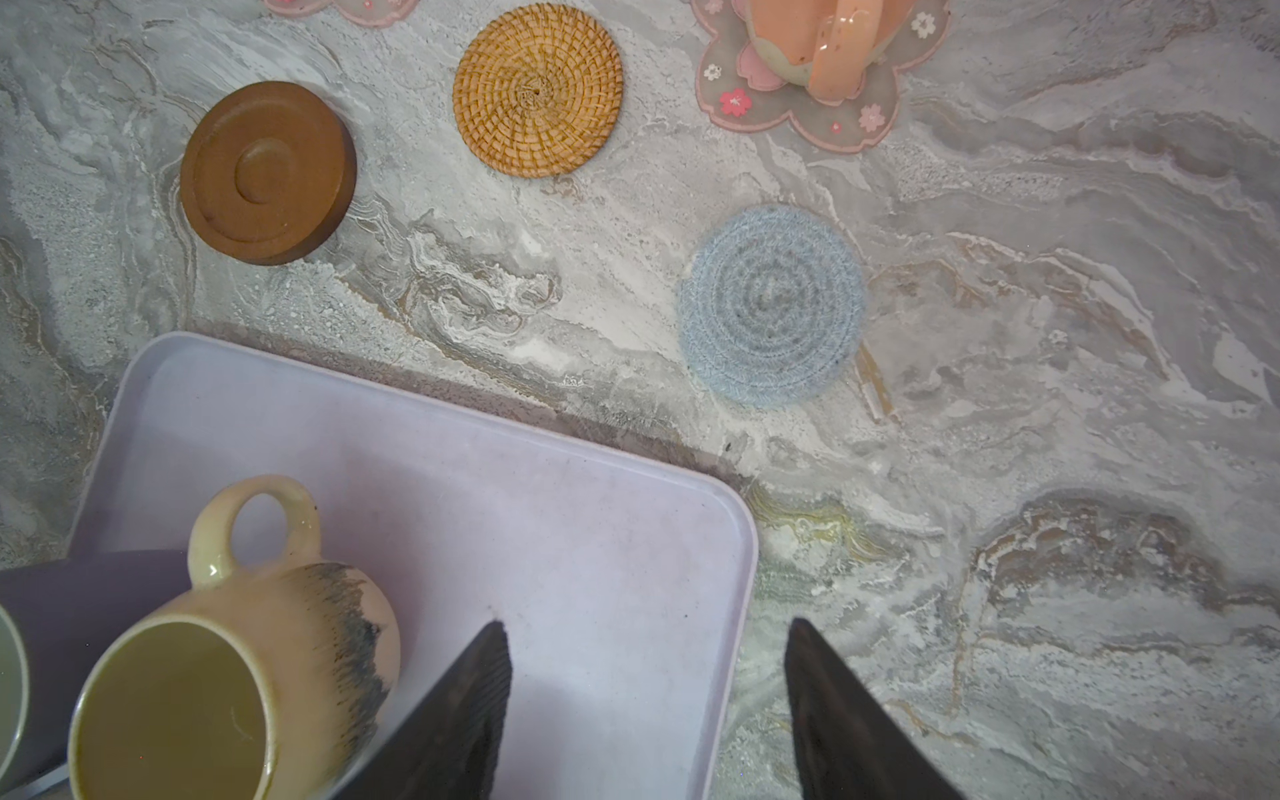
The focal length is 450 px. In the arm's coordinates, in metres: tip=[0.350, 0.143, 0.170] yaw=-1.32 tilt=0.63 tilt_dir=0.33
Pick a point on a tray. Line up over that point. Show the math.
Tray: pixel (504, 521)
Where the gripper would land: (658, 540)
Offset right in the image ≈ -0.088 m
Offset up in the image ≈ 0.008 m
Image right, in the arm's axes = (cos(yaw), sin(yaw)) = (cos(-1.32), sin(-1.32)) = (0.248, -0.969)
Image up, in the arm's axes = (-sin(yaw), cos(yaw)) = (0.969, 0.248)
Move = offset right × image right + offset up × image up = -0.088 × (0.248, -0.969) + 0.008 × (0.969, 0.248) = (-0.014, 0.087) m
Goal = tip + move = (0.350, 0.143) + (-0.014, 0.087) = (0.336, 0.230) m
Length of the move = √((-0.014)² + 0.087²) = 0.088 m
Lined up before the move (within 0.02 m)? 0.088 ≥ 0.02, so no
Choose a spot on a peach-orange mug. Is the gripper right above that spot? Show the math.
Peach-orange mug: pixel (820, 40)
Where the gripper would land: (658, 540)
Offset right in the image ≈ 0.075 m
Offset up in the image ≈ 0.217 m
Image right, in the arm's axes = (cos(yaw), sin(yaw)) = (cos(-1.32), sin(-1.32)) = (0.248, -0.969)
Image up, in the arm's axes = (-sin(yaw), cos(yaw)) = (0.969, 0.248)
Move = offset right × image right + offset up × image up = 0.075 × (0.248, -0.969) + 0.217 × (0.969, 0.248) = (0.229, -0.019) m
Goal = tip + move = (0.350, 0.143) + (0.229, -0.019) = (0.579, 0.124) m
Length of the move = √(0.229² + (-0.019)²) = 0.230 m
Lined up (within 0.02 m)? 0.230 ≥ 0.02, so no
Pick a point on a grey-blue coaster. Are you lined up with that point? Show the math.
Grey-blue coaster: pixel (771, 293)
Where the gripper would land: (658, 540)
Offset right in the image ≈ 0.063 m
Offset up in the image ≈ 0.128 m
Image right, in the arm's axes = (cos(yaw), sin(yaw)) = (cos(-1.32), sin(-1.32)) = (0.248, -0.969)
Image up, in the arm's axes = (-sin(yaw), cos(yaw)) = (0.969, 0.248)
Move = offset right × image right + offset up × image up = 0.063 × (0.248, -0.969) + 0.128 × (0.969, 0.248) = (0.140, -0.029) m
Goal = tip + move = (0.350, 0.143) + (0.140, -0.029) = (0.490, 0.114) m
Length of the move = √(0.140² + (-0.029)²) = 0.143 m
Lined up (within 0.02 m)? 0.143 ≥ 0.02, so no
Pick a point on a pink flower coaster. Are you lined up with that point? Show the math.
Pink flower coaster: pixel (749, 98)
Where the gripper would land: (658, 540)
Offset right in the image ≈ 0.054 m
Offset up in the image ≈ 0.242 m
Image right, in the arm's axes = (cos(yaw), sin(yaw)) = (cos(-1.32), sin(-1.32)) = (0.248, -0.969)
Image up, in the arm's axes = (-sin(yaw), cos(yaw)) = (0.969, 0.248)
Move = offset right × image right + offset up × image up = 0.054 × (0.248, -0.969) + 0.242 × (0.969, 0.248) = (0.248, 0.008) m
Goal = tip + move = (0.350, 0.143) + (0.248, 0.008) = (0.598, 0.151) m
Length of the move = √(0.248² + 0.008²) = 0.248 m
Lined up (within 0.02 m)? 0.248 ≥ 0.02, so no
